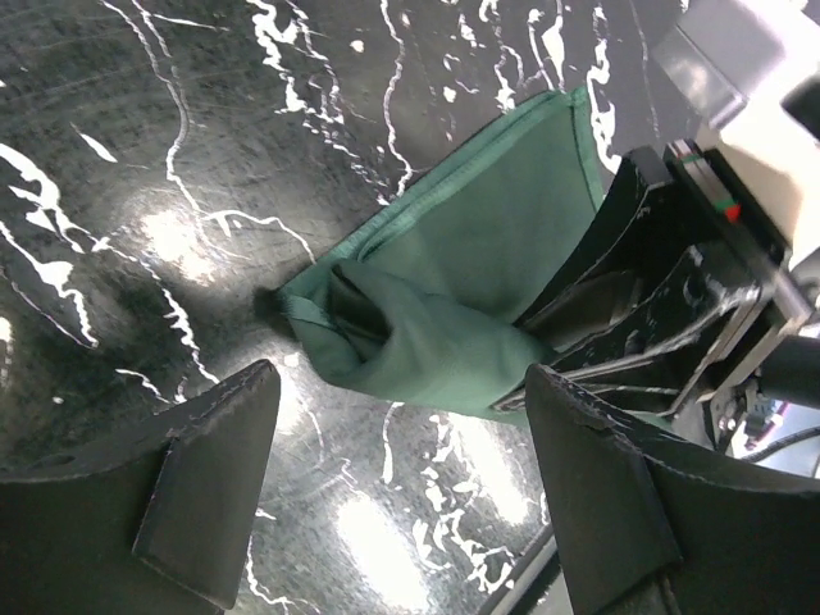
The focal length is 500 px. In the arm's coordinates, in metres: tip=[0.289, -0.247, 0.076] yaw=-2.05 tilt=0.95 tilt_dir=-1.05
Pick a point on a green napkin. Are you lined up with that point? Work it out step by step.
Green napkin: at (405, 313)
Spot straight below the gripper: (327, 351)
Gap right in the image ~ 0.020 m
Gap up in the image ~ 0.015 m
Image right, in the arm's axes = (cos(yaw), sin(yaw)) = (cos(-2.05), sin(-2.05)) = (-0.461, -0.887)
Image up, in the arm's axes = (-sin(yaw), cos(yaw)) = (0.887, -0.461)
Move = gap right * image right + gap up * image up = 0.020 * (-0.461, -0.887) + 0.015 * (0.887, -0.461) = (0.004, -0.025) m
Goal = tip + move = (0.289, -0.247) + (0.004, -0.025) = (0.293, -0.272) m
Distance to move = sqrt(0.004**2 + (-0.025)**2) = 0.025 m
Lined up (within 0.02 m)? 0.025 >= 0.02, so no
